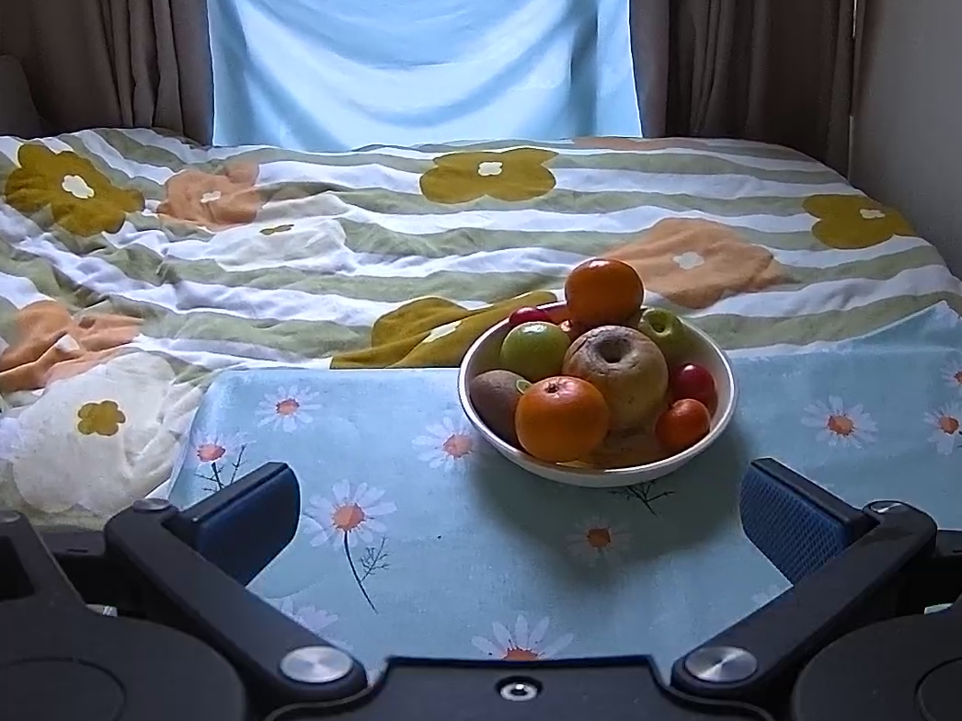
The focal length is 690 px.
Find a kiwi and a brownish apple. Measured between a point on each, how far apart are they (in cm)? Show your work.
Kiwi: pixel (496, 394), depth: about 45.0 cm
Brownish apple: pixel (618, 370), depth: about 43.7 cm
Gap across the image: about 8.1 cm
Depth gap = 45.0 - 43.7 = 1.3 cm
Straight-line distance = sqrt(gap across the image^2 + depth gap^2) = sqrt(8.1^2 + 1.3^2) = 8.2 cm
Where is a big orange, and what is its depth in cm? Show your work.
Pixel: (604, 293)
Opposite edges: (565, 297), (643, 287)
Size in the image = sqrt((643 - 565)^2 + (297 - 287)^2) = 79 px
Real size: about 6.0 cm
Distance from the camera = focal length * real size / size in the image = 690 * 6.0 / 79 = 52.4 cm
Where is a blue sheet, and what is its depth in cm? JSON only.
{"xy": [420, 25], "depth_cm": 159.3}
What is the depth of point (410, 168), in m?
1.330
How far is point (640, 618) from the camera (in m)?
0.349
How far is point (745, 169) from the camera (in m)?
1.334
